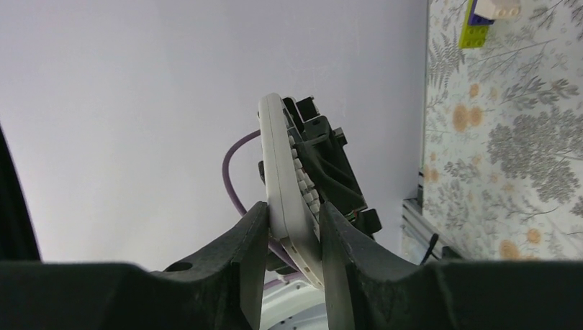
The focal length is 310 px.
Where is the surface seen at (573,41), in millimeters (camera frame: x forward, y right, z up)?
(302, 279, 122)

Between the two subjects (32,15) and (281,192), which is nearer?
(281,192)

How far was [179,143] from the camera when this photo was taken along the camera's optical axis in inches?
27.99

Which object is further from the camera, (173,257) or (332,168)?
(173,257)

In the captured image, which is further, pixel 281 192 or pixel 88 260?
pixel 88 260

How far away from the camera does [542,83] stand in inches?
13.40

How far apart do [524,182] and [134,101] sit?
0.719 m

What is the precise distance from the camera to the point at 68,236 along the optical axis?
755 mm

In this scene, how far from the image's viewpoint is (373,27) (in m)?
0.670

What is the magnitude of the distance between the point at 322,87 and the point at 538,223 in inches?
18.59

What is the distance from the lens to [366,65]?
2.261 feet

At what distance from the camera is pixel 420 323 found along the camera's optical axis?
0.113 ft

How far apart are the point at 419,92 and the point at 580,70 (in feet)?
1.377

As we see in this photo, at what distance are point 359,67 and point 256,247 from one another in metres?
0.666

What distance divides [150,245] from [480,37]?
2.620 feet

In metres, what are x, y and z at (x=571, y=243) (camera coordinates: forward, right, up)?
(0.318, 0.295, -0.082)

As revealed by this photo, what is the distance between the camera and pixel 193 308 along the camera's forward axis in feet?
0.158

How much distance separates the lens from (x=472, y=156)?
477 millimetres

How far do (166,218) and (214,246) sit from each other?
28.83 inches

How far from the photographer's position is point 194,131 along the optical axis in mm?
706

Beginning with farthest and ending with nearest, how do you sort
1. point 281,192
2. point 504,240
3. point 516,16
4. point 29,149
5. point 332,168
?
1. point 29,149
2. point 504,240
3. point 516,16
4. point 332,168
5. point 281,192

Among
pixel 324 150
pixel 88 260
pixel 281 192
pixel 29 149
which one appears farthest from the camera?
pixel 88 260

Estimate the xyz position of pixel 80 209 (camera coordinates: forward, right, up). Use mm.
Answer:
(740, -500, -106)
